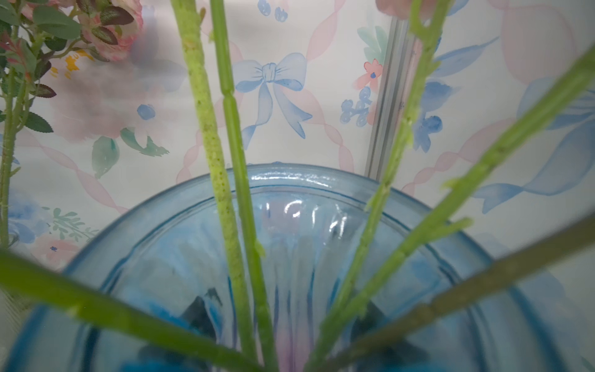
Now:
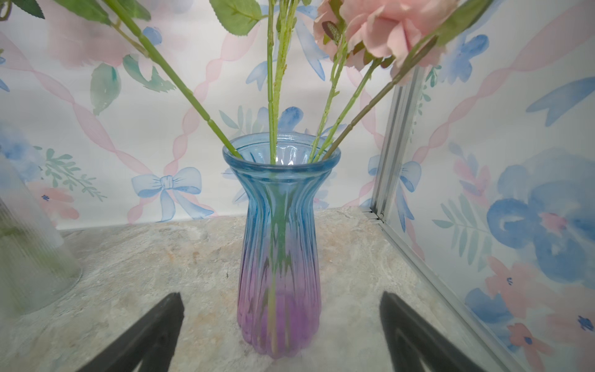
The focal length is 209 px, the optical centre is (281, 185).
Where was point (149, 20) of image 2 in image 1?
[143, 98]
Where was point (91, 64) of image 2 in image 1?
[92, 138]
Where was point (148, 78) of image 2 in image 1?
[143, 146]
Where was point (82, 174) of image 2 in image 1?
[86, 227]
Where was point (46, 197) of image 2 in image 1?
[53, 248]
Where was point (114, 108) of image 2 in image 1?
[114, 172]
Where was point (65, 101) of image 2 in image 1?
[69, 169]
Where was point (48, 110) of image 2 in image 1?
[54, 176]
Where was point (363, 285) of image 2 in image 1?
hidden
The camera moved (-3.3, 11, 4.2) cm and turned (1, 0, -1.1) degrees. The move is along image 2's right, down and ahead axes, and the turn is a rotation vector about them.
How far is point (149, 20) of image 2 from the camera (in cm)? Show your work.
Match in image 1: (143, 98)
Lens distortion: small, but non-square pixels can throw off triangulation
Depth by eye ≈ 34.6 cm
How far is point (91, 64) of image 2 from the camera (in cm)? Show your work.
Match in image 1: (92, 138)
Lens distortion: small, but non-square pixels can throw off triangulation
Depth by eye ≈ 35.7 cm
